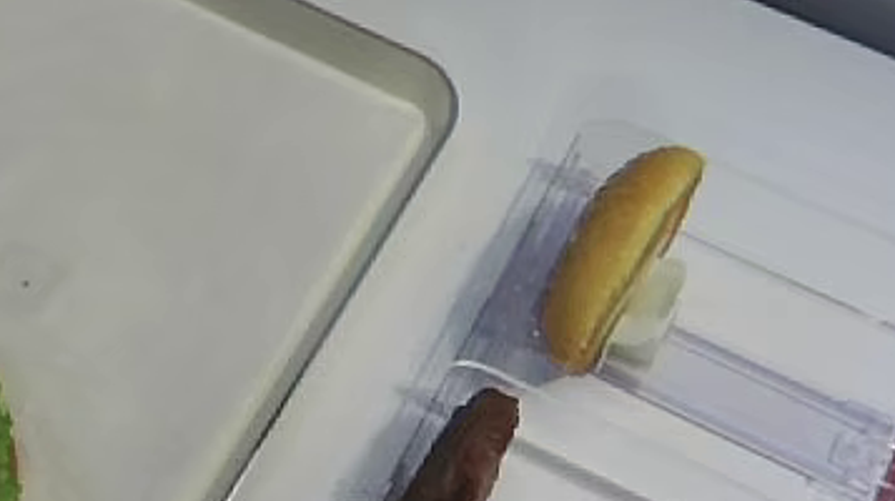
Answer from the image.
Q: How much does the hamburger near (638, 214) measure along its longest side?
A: 3.4 inches.
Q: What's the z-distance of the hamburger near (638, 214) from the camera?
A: 16.4 inches.
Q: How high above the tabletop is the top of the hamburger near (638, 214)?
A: 3.9 inches.
